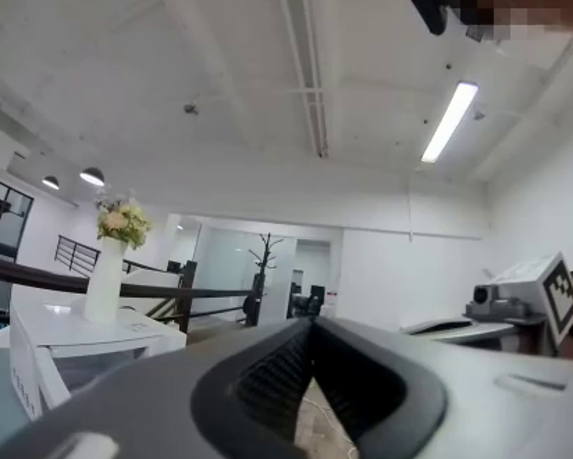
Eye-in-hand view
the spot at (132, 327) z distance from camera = 51.2 cm
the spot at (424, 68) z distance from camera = 158.8 cm
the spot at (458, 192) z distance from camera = 280.0 cm
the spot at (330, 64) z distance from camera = 175.9 cm
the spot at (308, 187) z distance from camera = 334.1 cm
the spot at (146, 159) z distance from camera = 415.5 cm
